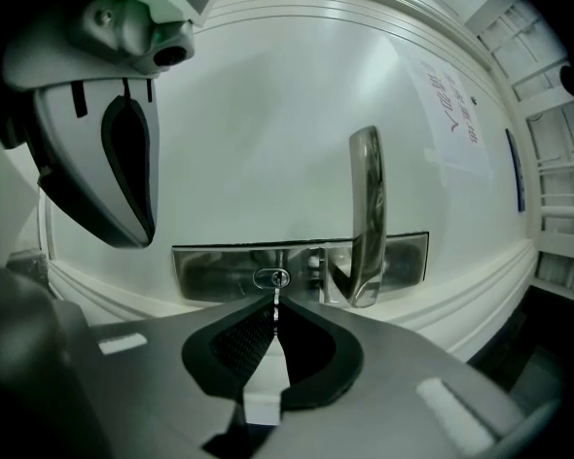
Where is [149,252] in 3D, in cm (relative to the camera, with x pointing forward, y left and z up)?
(16.0, 19.3, -3.4)

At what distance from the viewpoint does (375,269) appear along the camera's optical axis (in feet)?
0.300

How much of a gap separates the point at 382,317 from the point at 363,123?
9.51 inches

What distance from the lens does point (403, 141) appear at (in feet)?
0.482

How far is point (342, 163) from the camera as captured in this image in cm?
15.1

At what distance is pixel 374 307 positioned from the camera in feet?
0.510

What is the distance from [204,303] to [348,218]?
202 mm

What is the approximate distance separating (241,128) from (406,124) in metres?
0.220

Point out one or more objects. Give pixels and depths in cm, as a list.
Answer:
- keyhole [275,278]: 15.0 cm

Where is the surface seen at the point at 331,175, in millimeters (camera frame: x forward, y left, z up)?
(153, -49, 59)

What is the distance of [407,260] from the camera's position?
15.3 cm

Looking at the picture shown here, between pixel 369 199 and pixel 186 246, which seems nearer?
pixel 369 199

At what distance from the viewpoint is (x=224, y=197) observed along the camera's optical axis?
0.509 feet

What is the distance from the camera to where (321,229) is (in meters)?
0.159

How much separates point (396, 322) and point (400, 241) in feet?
0.339

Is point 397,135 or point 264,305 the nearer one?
point 264,305

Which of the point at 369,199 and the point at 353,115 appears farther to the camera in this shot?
the point at 353,115

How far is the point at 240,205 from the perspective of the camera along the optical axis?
156mm
